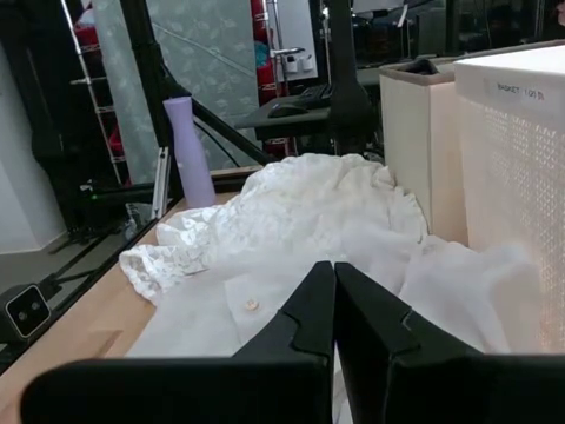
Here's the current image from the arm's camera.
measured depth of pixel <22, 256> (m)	2.777
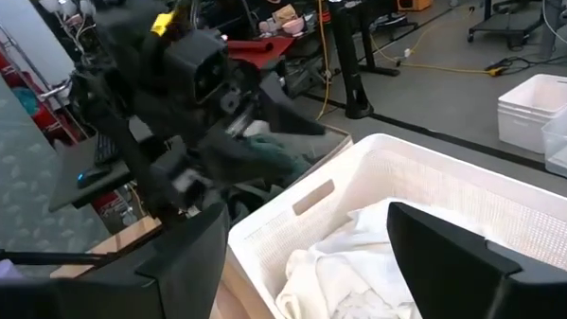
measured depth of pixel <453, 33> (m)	3.504
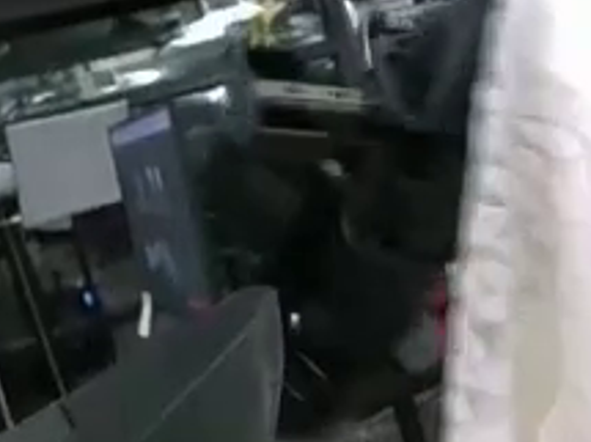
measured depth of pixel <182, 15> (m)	3.832
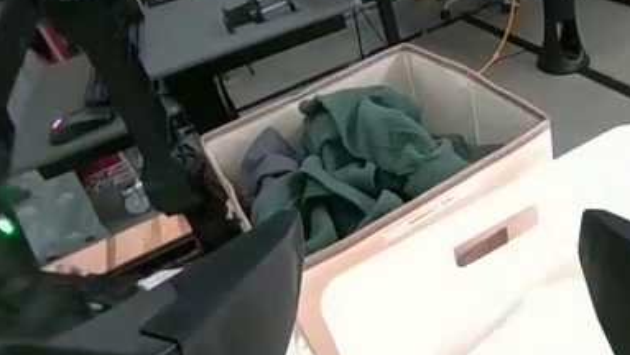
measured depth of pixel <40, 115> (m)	1.284
